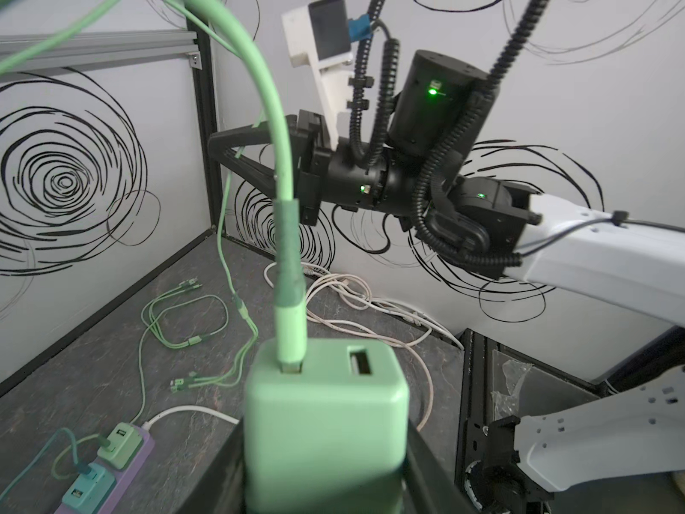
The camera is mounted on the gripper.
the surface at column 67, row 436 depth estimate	40.4 cm.
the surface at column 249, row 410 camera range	6.6 cm.
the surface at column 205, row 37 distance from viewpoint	56.3 cm.
